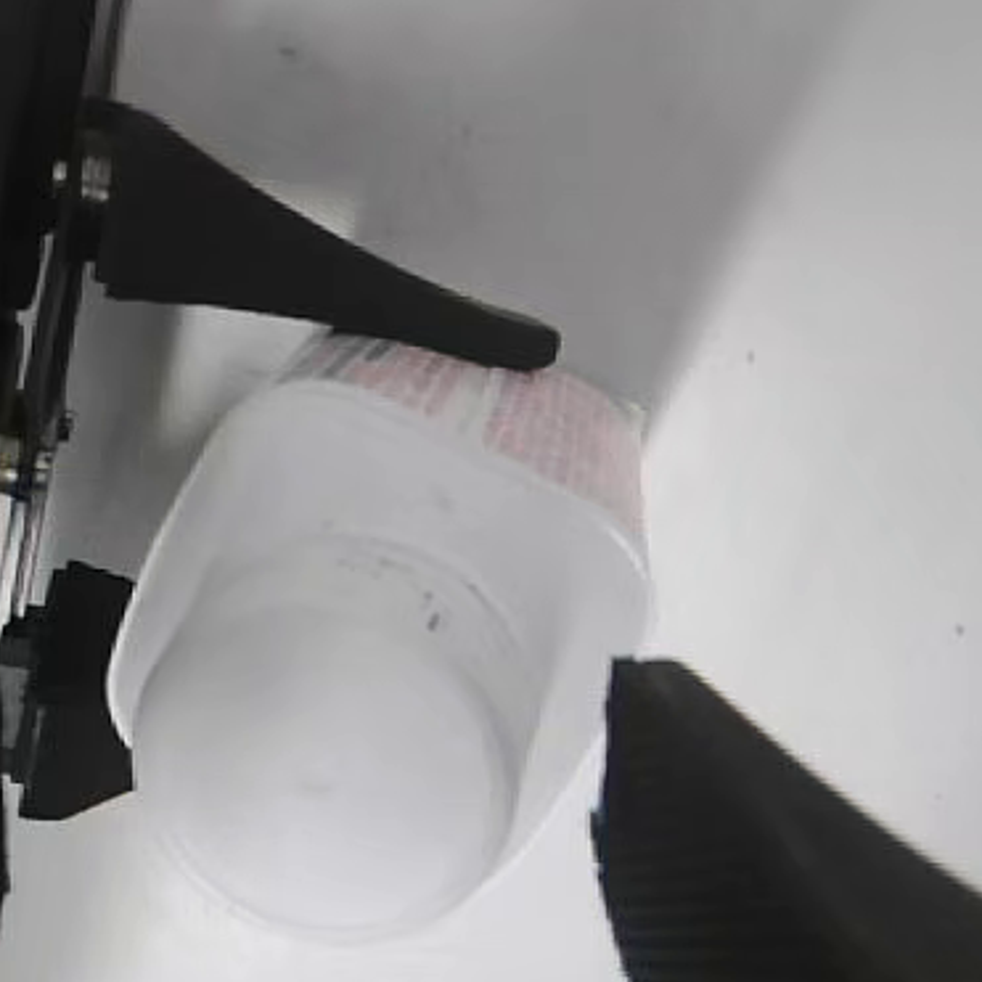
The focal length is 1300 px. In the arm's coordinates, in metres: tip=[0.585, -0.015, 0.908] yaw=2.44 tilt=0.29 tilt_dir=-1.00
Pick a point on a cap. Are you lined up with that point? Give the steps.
Cap: at (326, 763)
Spot straight below the gripper: (305, 761)
Error right in the picture ≈ 0.002 m
Error up in the picture ≈ 0.001 m
Picture right, in the arm's axes = (cos(yaw), sin(yaw)) = (cos(2.44), sin(2.44)) = (-0.764, 0.645)
Picture up, in the arm's axes = (-sin(yaw), cos(yaw)) = (-0.645, -0.764)
Move = error right × picture right + error up × picture up = 0.002 × (-0.764, 0.645) + 0.001 × (-0.645, -0.764) = (-0.002, 0.001) m
New position = tip + move = (0.585, -0.015) + (-0.002, 0.001) = (0.583, -0.014) m
Length of the move = √((-0.002)² + 0.001²) = 0.002 m
Lined up (within 0.02 m)? 0.002 < 0.02, so yes
